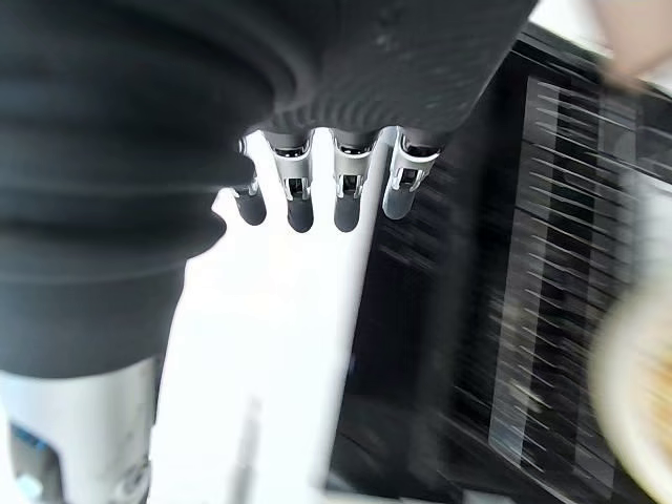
[INFO] the surface at (78, 368)–the surface at (376, 435) distance: 33.3 cm
[INFO] depth at the surface at (42, 433): 6.4 cm
[INFO] measured distance the surface at (42, 433) to the surface at (459, 257): 37.4 cm
[INFO] camera depth of the surface at (78, 368): 6.1 cm
[INFO] measured depth of the surface at (99, 453): 6.9 cm
[INFO] the surface at (415, 293) depth: 35.5 cm
[INFO] distance from camera to the surface at (656, 131): 43.4 cm
[INFO] lens-to-surface at (376, 435) distance: 34.0 cm
